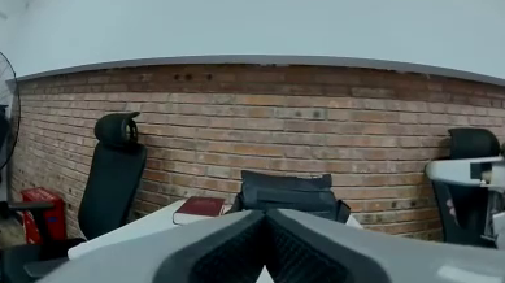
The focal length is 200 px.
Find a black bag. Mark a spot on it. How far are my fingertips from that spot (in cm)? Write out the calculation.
Where the fingertips would meet: at (279, 207), depth: about 11.0 cm
Black bag: at (286, 194), depth: about 58.5 cm
Ahead = object depth - fingertip depth = 58.5 - 11.0 = 47.5 cm
Right of the fingertips: about 5.6 cm
Down from the fingertips: about 18.7 cm
Distance = sqrt(ahead^2 + right^2 + down^2) = sqrt(47.5^2 + 5.6^2 + 18.7^2) = 51.4 cm
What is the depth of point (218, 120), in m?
0.920
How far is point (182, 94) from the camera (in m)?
0.960
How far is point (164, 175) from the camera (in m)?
0.903
